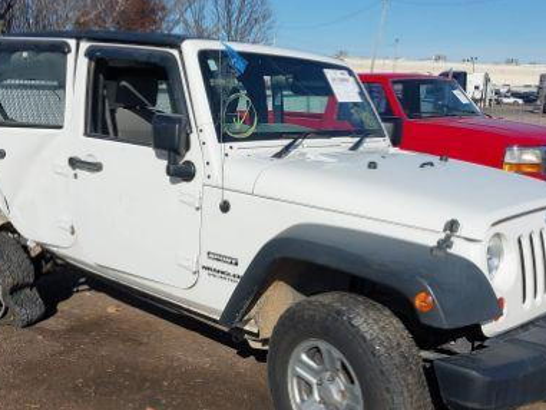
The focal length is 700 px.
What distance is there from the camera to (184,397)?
420cm

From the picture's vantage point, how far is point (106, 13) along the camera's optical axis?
16362 millimetres

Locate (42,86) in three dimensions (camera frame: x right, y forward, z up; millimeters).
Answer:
(-1583, 4765, 811)

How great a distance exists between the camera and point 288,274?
374 centimetres

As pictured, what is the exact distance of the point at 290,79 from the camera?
447 centimetres

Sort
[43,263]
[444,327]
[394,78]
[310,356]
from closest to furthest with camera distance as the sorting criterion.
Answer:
1. [444,327]
2. [310,356]
3. [43,263]
4. [394,78]

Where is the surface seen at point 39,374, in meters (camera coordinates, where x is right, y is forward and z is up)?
(-1.50, 4.41, -1.09)

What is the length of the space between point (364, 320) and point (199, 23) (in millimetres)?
17479

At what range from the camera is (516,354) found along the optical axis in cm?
302

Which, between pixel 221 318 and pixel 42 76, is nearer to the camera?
pixel 221 318

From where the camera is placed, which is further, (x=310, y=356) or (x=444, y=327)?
(x=310, y=356)

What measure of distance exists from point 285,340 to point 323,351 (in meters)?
0.21

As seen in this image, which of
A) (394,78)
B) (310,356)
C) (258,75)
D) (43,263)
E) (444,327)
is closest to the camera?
(444,327)

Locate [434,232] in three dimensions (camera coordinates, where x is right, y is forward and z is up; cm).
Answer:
(72, 319, -13)

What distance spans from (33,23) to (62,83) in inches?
476

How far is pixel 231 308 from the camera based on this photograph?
3.66 metres

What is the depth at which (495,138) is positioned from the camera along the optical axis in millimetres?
8462

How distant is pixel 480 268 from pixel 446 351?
0.65 meters

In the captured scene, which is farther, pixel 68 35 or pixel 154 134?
pixel 68 35

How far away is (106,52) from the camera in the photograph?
4289 millimetres

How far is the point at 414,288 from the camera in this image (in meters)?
2.88

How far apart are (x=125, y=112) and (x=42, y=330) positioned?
1.91 meters

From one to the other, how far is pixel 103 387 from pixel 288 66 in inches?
91.9
